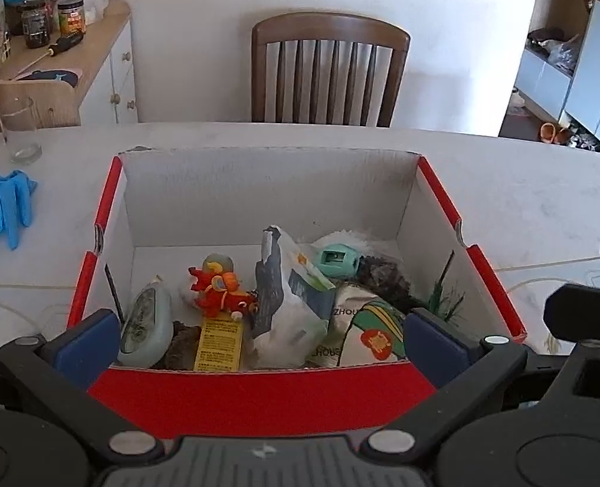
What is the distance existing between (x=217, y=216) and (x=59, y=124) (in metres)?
0.372

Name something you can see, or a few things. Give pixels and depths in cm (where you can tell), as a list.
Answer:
- red-orange toy [217, 289]: 32.8 cm
- wooden chair [330, 68]: 120.6 cm
- cardboard box [268, 395]: 22.8 cm
- small yellow carton [219, 342]: 31.7 cm
- glass [18, 130]
- white plastic bag [288, 304]: 29.9 cm

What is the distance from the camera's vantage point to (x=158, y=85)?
46.80 inches

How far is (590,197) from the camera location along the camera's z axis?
1.970ft

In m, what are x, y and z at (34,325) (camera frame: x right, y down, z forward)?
(-0.233, 0.077, 0.337)

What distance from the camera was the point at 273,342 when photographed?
0.305 m

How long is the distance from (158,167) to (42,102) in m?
0.357

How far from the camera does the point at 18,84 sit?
532 mm

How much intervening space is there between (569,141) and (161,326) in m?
2.855

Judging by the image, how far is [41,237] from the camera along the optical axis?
0.415 meters

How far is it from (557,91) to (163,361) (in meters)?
3.074

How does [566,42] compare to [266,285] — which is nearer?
[266,285]

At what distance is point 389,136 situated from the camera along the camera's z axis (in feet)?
2.138

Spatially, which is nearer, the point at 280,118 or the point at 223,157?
the point at 223,157

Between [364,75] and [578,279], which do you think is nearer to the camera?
[578,279]

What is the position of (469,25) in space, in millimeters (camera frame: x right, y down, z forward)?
(569, -693, 1235)

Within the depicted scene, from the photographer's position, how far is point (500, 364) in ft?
0.284

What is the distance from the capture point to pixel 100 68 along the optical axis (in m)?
0.727
